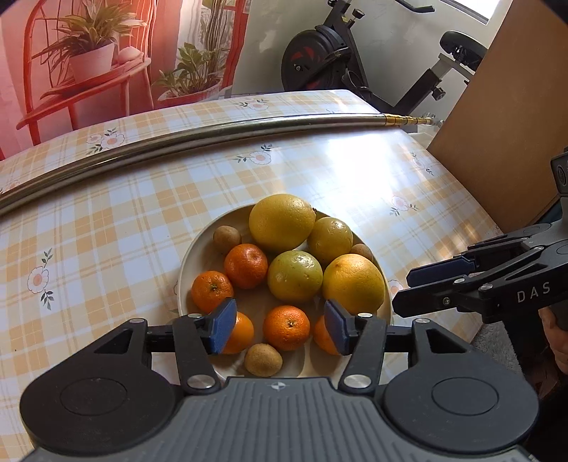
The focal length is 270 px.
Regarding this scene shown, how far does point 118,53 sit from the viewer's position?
19.35 inches

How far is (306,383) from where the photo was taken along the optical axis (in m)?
0.06

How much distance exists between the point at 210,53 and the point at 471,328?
3.676ft

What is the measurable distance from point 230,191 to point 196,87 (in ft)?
2.74

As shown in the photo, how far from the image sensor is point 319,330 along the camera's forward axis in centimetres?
20.6

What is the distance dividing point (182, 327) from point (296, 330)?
119mm

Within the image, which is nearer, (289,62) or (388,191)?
(388,191)

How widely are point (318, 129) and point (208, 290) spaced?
13.99 inches

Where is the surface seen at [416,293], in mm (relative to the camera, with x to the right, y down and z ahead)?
(91, 34, 155)

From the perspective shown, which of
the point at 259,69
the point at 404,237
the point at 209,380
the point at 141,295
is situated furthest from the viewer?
the point at 259,69

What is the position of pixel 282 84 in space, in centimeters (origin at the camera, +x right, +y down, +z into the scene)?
(2.3, -88.9, 132.6)

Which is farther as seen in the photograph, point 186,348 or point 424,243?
point 424,243

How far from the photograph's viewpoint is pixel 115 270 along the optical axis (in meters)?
0.22

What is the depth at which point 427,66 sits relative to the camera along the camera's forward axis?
0.91 m

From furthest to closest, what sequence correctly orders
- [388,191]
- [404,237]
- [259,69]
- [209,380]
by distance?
1. [259,69]
2. [388,191]
3. [404,237]
4. [209,380]

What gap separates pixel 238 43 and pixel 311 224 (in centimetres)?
105.2

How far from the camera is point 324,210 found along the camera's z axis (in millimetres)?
324

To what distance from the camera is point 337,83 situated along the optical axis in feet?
3.45

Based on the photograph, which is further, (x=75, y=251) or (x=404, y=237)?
(x=404, y=237)

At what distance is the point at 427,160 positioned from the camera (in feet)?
1.60

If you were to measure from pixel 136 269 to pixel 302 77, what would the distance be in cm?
130.8

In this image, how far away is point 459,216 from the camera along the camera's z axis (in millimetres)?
399

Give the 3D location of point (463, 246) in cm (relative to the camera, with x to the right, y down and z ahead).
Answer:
(29.9, 0.9, 35.6)
